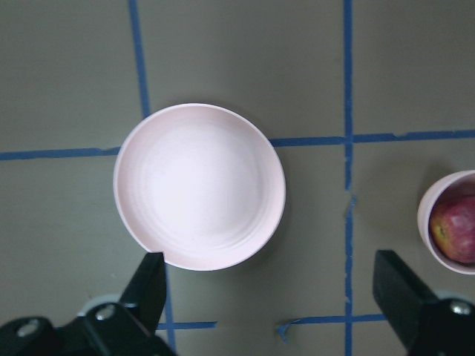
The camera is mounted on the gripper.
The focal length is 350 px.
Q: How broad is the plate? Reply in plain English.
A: 0.198 meters, roughly.
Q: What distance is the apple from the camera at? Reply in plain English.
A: I'd say 0.384 meters.
